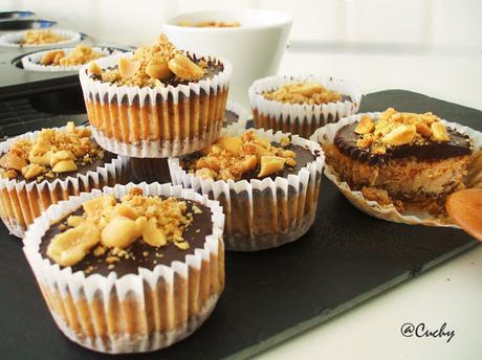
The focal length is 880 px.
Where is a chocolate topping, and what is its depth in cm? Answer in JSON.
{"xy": [140, 247], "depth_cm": 32.0}
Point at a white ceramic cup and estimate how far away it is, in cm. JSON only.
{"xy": [236, 42], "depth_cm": 54.3}
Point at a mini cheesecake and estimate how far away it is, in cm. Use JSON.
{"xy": [129, 265], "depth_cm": 31.3}
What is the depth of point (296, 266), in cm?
37.4
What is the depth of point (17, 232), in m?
0.400
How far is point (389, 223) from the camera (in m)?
0.413
